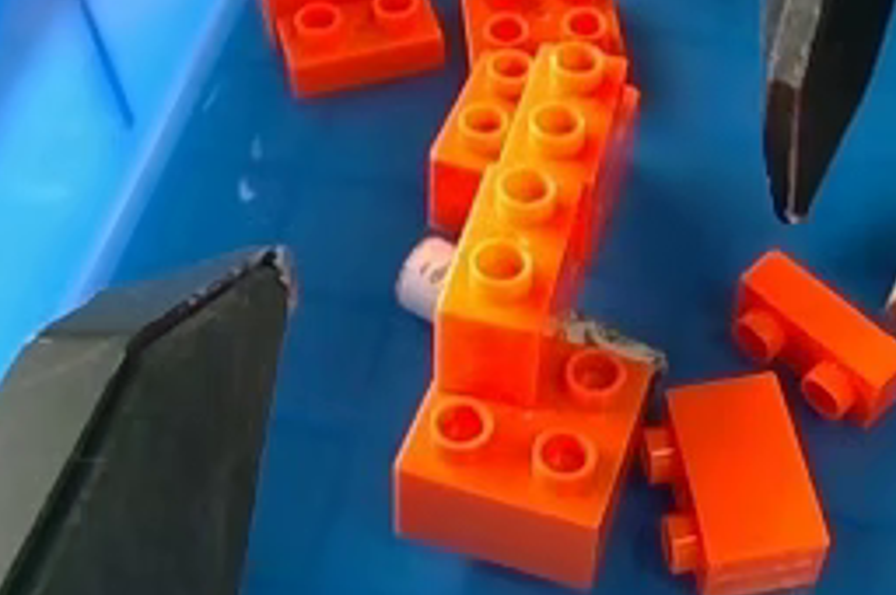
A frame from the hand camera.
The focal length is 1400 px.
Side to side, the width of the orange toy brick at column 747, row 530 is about 19 mm.
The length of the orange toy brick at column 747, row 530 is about 31 mm.
